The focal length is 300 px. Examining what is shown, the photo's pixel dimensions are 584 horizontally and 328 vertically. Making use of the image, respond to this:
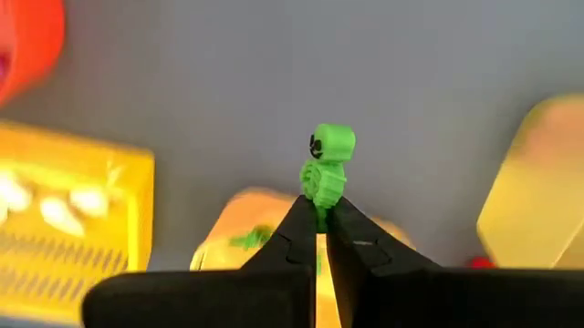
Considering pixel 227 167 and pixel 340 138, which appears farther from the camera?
pixel 227 167

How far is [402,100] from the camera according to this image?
0.177 meters

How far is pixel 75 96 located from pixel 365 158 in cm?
18.5

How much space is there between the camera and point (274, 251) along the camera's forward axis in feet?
0.212

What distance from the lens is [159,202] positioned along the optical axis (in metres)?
0.213

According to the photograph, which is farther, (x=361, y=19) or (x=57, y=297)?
(x=57, y=297)

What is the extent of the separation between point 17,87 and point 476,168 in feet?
0.865

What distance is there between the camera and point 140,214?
0.521ft

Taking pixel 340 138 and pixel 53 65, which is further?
pixel 53 65

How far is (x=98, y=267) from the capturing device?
21.3 cm

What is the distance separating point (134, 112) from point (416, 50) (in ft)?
0.562

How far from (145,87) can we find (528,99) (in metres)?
0.229

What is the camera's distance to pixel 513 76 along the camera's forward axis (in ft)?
0.556

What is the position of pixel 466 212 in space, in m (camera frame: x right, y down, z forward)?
(0.128, 0.036, 0.214)

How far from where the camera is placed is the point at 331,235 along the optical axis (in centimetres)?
8.9

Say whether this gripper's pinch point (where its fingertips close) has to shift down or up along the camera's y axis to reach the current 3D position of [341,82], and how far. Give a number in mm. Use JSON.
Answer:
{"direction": "up", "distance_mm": 66}

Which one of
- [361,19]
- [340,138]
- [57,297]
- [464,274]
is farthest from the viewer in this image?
[57,297]

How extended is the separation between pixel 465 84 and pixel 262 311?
185 millimetres

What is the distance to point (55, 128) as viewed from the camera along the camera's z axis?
188 millimetres

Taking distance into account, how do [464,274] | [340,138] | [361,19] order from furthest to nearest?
[361,19], [340,138], [464,274]

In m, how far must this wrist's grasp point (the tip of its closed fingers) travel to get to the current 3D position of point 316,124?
0.087

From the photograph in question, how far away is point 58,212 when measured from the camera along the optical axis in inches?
8.17

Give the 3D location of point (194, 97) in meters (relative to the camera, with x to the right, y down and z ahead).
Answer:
(-0.058, -0.040, 0.178)

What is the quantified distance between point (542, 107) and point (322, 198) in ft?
0.544

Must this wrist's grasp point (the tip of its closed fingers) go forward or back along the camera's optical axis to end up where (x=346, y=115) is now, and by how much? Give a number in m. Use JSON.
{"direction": "forward", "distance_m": 0.073}

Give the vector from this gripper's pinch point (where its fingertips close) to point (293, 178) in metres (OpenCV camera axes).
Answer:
(-0.009, -0.008, 0.093)

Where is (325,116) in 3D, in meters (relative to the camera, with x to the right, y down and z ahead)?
(0.021, -0.029, 0.182)
